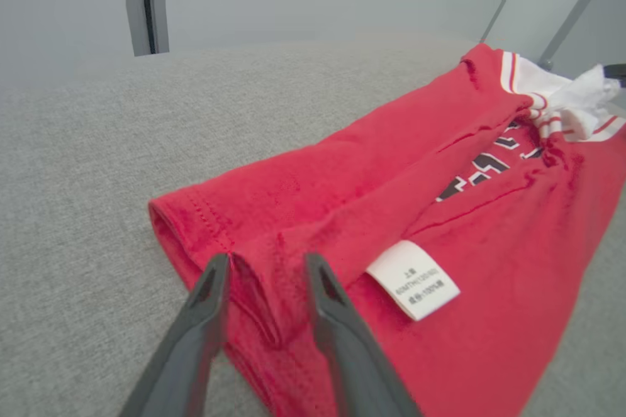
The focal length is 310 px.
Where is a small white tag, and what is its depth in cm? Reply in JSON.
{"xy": [404, 269], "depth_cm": 12.3}
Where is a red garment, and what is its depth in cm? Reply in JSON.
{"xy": [357, 192], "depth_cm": 16.4}
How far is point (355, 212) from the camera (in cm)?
14.5
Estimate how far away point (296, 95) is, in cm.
24.2
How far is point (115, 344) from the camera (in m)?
0.103
